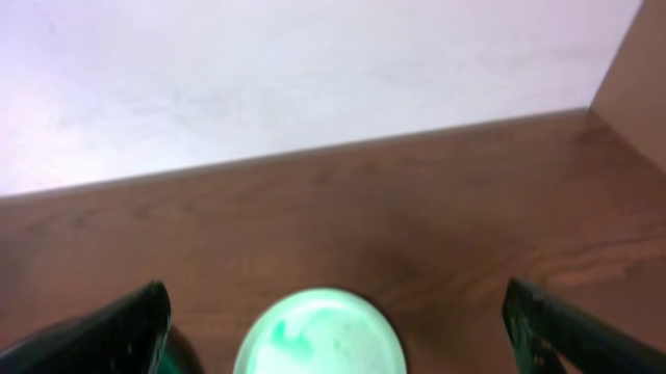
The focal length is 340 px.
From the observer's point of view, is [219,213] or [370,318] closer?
[370,318]

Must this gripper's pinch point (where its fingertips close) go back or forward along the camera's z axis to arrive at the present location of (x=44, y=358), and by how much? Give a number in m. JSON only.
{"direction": "back", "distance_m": 0.038}

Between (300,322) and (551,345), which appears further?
(300,322)

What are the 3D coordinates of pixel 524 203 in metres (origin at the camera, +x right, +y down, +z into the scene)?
(0.308, 0.028, 0.531)

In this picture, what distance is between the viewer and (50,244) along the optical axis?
1.946 feet

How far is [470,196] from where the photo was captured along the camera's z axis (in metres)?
0.553

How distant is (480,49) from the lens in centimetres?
57.9

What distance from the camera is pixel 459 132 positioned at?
678 millimetres

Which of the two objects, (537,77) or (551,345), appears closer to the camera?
(551,345)

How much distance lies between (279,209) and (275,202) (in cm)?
2.1

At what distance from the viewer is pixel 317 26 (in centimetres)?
52.6

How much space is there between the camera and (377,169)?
2.062ft

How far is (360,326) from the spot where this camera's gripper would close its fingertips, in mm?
351

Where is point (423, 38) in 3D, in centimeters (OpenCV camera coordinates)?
(15.4, -24.3, 55.6)

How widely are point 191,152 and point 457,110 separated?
1.736 feet

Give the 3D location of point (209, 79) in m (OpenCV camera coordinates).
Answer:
(-0.202, -0.179, 0.566)

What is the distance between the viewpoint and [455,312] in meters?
0.421

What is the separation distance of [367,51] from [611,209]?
1.471ft

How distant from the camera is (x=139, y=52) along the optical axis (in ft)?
1.717

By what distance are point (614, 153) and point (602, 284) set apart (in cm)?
28.8

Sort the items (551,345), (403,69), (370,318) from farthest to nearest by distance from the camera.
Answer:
(403,69)
(370,318)
(551,345)

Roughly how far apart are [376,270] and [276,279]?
144 mm

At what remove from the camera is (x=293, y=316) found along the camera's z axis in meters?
0.430

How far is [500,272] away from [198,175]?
56.3cm

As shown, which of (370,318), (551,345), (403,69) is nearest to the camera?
(551,345)

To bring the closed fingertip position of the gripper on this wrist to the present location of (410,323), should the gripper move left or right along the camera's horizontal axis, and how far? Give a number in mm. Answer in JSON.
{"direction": "right", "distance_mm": 100}

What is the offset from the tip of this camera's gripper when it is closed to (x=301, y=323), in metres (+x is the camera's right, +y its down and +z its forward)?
(-0.036, 0.140, 0.330)
